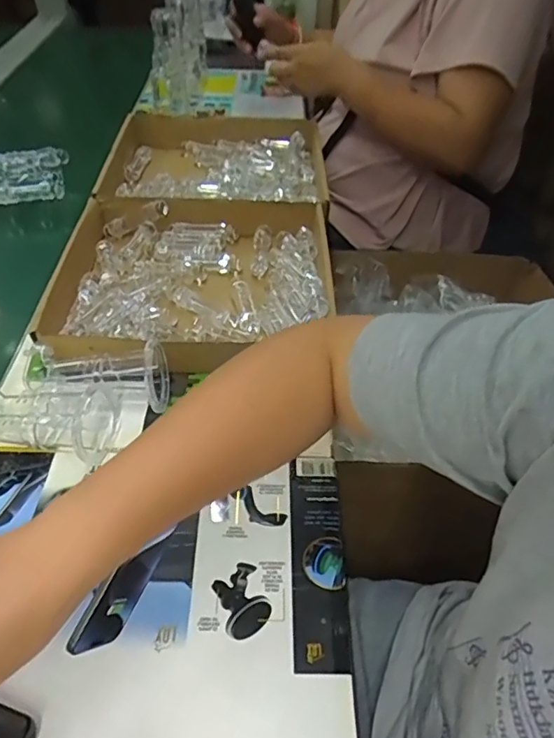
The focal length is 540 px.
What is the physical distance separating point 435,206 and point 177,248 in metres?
0.52

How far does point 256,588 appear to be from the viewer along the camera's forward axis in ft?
1.38

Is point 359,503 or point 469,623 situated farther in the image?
point 359,503

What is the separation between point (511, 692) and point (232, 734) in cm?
18.7

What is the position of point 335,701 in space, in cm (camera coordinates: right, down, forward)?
(4.0, 22.5, 36.8)

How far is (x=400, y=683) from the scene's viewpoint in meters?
0.48

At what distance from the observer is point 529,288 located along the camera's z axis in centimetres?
87.6

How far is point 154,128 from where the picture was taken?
35.70 inches

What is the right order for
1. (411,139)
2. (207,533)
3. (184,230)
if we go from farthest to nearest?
1. (411,139)
2. (184,230)
3. (207,533)

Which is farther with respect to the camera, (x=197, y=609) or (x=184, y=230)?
(x=184, y=230)

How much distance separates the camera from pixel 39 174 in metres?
0.80

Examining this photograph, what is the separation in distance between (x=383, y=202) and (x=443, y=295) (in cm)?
22.5

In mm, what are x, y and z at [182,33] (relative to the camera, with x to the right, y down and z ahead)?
(-175, -624, 1002)

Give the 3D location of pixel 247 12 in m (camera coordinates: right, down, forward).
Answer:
(-0.051, -0.620, 0.938)

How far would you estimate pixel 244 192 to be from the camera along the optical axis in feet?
2.58

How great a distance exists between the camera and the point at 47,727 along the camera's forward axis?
0.35 m

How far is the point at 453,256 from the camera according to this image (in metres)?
0.85

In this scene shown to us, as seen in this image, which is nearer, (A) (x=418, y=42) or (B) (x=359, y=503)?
(B) (x=359, y=503)

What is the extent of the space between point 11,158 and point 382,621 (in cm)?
78.3

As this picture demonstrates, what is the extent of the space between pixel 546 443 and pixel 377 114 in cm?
77.0

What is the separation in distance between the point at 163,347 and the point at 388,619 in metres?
0.35

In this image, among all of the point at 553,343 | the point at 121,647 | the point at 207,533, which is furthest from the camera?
the point at 207,533

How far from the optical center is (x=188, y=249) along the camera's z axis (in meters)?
0.70
